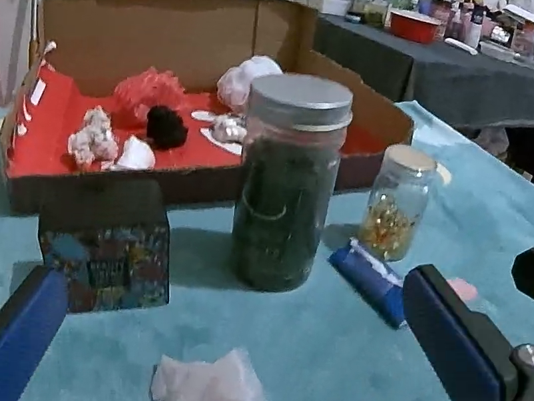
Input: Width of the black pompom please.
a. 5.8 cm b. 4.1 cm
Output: b.
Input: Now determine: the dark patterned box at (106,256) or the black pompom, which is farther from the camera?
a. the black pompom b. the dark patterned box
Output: a.
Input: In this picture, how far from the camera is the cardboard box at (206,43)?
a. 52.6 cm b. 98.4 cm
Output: a.
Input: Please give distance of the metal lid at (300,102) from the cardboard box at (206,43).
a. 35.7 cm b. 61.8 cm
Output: a.
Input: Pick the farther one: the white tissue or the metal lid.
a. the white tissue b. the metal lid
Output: b.
